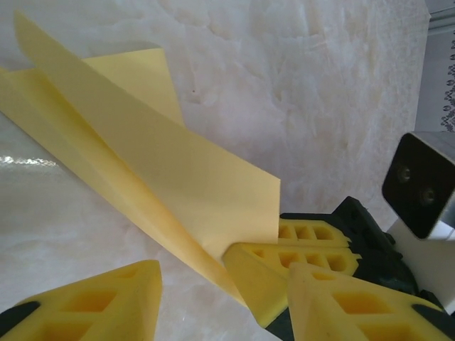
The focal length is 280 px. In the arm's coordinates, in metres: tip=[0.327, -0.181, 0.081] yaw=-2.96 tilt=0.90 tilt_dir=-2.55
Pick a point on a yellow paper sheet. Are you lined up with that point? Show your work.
Yellow paper sheet: at (244, 216)
Going straight down, the gripper lands at: (123, 230)
Error right in the image ≈ 0.030 m
Error up in the image ≈ 0.012 m
Image right, in the arm's axes = (cos(yaw), sin(yaw)) = (cos(-2.96), sin(-2.96)) = (-0.984, -0.181)
Image up, in the arm's axes = (-sin(yaw), cos(yaw)) = (0.181, -0.984)
Move = error right × image right + error up × image up = 0.030 × (-0.984, -0.181) + 0.012 × (0.181, -0.984) = (-0.027, -0.017) m
Goal = tip + move = (0.327, -0.181) + (-0.027, -0.017) = (0.300, -0.198) m
Length of the move = √((-0.027)² + (-0.017)²) = 0.032 m
Lined up (within 0.02 m)? 0.032 ≥ 0.02, so no
